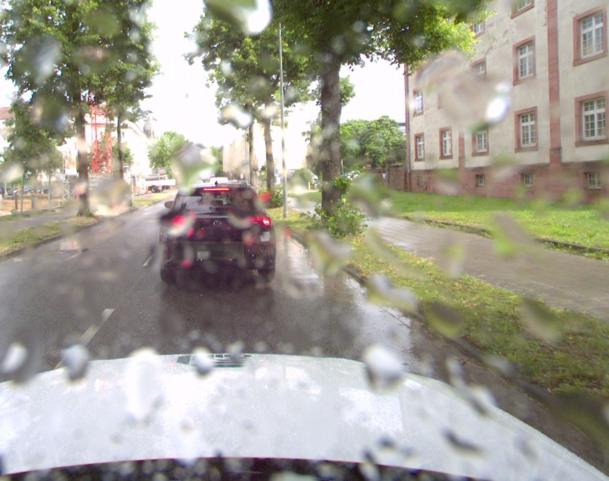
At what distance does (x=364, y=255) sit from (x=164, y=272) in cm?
395

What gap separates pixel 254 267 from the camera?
21.3 ft

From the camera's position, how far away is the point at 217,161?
4002cm

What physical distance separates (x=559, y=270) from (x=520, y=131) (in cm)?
1927

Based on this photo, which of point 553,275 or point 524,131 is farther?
point 524,131

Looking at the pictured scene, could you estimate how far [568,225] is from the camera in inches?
448

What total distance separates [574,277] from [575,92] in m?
17.2

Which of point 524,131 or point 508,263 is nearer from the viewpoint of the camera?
point 508,263

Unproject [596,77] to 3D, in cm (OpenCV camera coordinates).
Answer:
(1114, -648, 2013)

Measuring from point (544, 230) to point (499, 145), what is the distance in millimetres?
17114

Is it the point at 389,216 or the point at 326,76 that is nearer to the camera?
the point at 326,76

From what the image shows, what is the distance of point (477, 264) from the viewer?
819 cm

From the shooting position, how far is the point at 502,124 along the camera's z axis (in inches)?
1023

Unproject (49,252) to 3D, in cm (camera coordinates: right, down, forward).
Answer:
(-605, 33, 988)

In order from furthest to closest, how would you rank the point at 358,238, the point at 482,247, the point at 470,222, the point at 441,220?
the point at 441,220 → the point at 470,222 → the point at 358,238 → the point at 482,247

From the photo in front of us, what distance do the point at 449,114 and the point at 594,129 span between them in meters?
9.72

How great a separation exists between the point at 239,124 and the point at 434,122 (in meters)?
13.5

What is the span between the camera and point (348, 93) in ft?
74.8

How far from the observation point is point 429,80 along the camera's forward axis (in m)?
32.9

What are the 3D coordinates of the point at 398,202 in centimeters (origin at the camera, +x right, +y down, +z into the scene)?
(394, -177, 2169)

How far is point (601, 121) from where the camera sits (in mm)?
20495

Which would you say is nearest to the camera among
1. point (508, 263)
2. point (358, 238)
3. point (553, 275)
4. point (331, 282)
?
point (553, 275)

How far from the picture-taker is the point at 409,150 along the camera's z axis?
36805 mm
